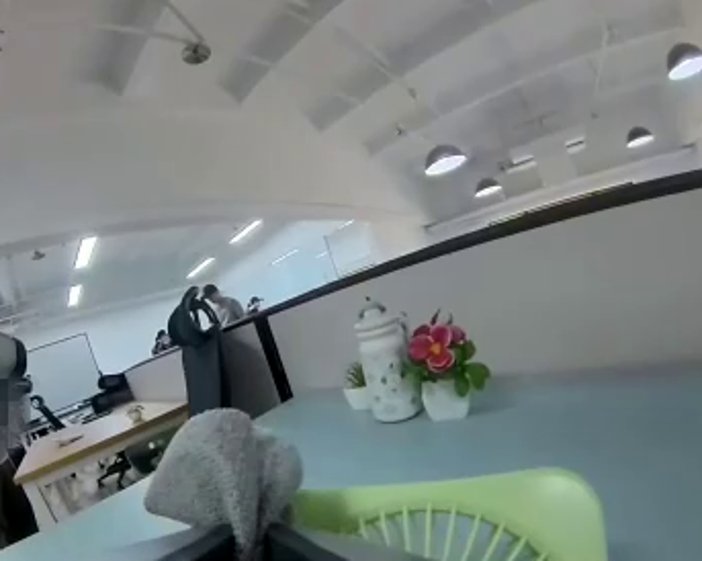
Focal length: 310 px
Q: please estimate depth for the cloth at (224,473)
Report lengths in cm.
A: Depth: 8.2 cm.
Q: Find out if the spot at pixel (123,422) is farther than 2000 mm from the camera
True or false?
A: false
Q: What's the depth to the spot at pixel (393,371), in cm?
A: Approximately 45.8 cm.
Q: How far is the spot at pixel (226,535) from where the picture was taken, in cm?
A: Roughly 6.9 cm from the viewpoint.
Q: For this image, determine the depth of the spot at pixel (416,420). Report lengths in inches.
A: Its depth is about 17.5 in.
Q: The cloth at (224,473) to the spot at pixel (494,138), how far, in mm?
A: Close to 6488 mm.
